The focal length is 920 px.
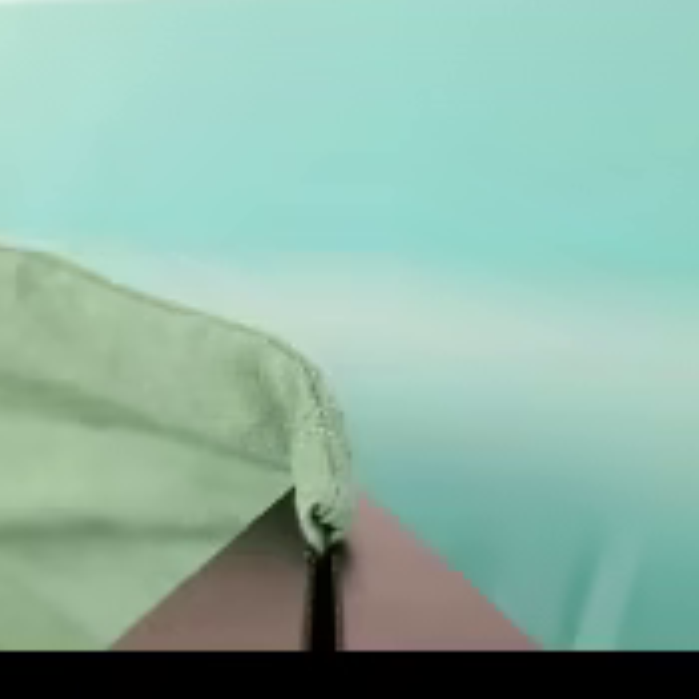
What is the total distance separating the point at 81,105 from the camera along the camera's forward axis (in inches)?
22.00

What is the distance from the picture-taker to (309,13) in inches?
21.93

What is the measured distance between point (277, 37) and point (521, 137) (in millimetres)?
159

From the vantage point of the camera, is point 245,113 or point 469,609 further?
point 245,113

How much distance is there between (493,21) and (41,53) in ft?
0.915

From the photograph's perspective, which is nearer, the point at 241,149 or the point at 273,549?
the point at 273,549

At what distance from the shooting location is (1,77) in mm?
565

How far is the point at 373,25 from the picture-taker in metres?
0.551

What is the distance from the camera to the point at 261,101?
0.547 meters

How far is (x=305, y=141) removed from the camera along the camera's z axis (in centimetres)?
54.7

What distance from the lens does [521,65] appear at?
0.523m

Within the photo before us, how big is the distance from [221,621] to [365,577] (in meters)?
0.027

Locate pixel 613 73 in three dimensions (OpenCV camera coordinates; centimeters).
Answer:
(14.3, -15.0, 51.6)

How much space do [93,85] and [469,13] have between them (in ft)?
0.755

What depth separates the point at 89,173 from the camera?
0.540m

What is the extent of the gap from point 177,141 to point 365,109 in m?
0.113

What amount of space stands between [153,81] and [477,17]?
0.642 feet

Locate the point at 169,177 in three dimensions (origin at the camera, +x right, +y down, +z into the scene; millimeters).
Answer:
(-107, -102, 540)

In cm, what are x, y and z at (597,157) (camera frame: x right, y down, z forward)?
(13.7, -10.7, 52.5)

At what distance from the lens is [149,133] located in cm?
54.8

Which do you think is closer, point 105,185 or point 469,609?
point 469,609
